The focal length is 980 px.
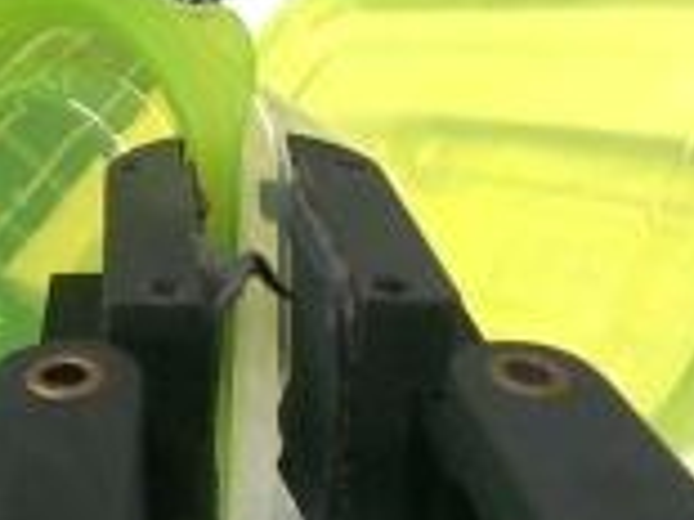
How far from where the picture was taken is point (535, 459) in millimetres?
68

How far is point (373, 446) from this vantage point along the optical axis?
0.085m

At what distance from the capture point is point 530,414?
0.072 metres

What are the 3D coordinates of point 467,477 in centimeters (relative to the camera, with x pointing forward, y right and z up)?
(7.3, 0.8, -1.5)

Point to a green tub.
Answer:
[633, 100]

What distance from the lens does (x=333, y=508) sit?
8.7 cm

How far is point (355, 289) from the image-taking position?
83mm

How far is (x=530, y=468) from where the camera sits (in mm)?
67

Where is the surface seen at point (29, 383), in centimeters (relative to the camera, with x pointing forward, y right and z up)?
(6.9, -2.3, -0.9)

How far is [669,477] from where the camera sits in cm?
6.7

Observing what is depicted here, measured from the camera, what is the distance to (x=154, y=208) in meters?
0.096
